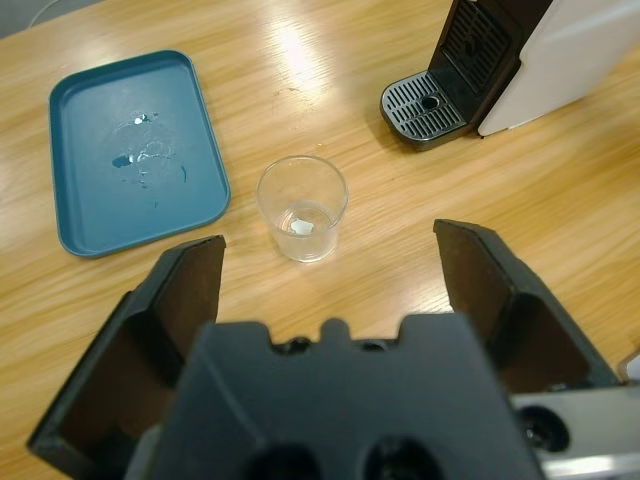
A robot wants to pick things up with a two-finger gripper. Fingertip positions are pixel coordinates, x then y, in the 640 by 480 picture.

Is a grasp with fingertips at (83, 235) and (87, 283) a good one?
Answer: No

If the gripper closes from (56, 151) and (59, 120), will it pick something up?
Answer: No

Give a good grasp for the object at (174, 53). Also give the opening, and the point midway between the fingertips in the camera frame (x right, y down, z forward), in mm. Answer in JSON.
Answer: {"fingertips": [[47, 172], [73, 164]], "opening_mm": 29, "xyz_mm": [-289, -98, 316]}

